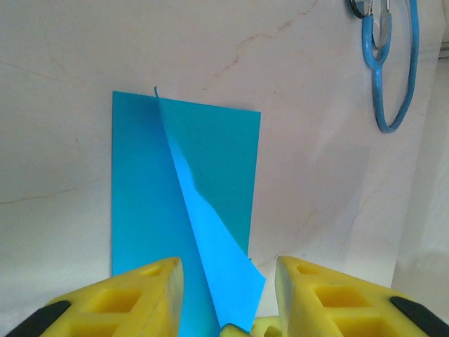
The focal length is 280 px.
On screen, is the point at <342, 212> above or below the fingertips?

Above

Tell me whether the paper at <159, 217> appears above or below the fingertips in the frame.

Above

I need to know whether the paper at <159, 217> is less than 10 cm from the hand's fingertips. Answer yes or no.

Yes

